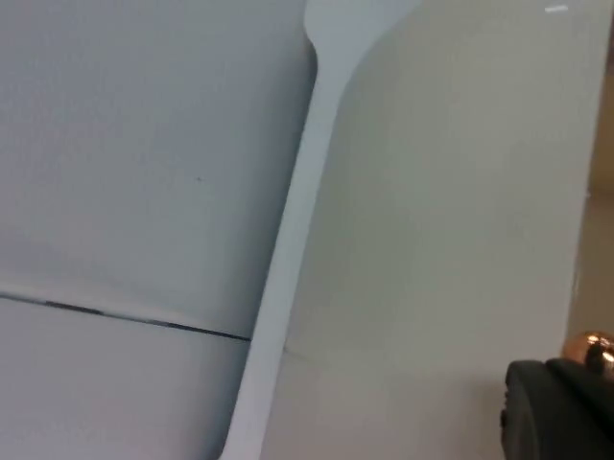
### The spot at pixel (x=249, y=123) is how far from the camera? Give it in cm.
Approx. 50.2 cm

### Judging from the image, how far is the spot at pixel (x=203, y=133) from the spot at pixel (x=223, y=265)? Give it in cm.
Approx. 11.3 cm

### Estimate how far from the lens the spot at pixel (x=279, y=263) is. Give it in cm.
Approx. 48.1 cm

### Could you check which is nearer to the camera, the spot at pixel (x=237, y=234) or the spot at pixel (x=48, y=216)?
The spot at pixel (x=48, y=216)

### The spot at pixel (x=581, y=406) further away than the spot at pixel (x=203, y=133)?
No

